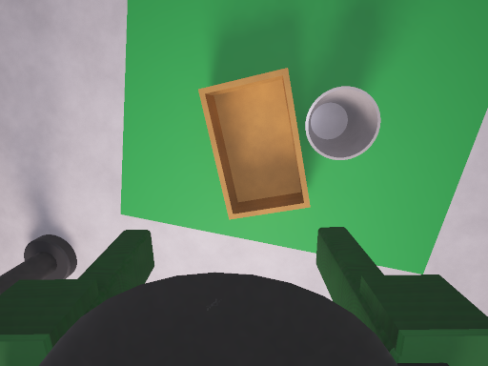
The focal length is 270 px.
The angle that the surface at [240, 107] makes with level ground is 0 degrees.
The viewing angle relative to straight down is 17 degrees.
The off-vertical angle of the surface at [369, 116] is 8 degrees.
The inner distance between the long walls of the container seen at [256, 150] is 4 in.
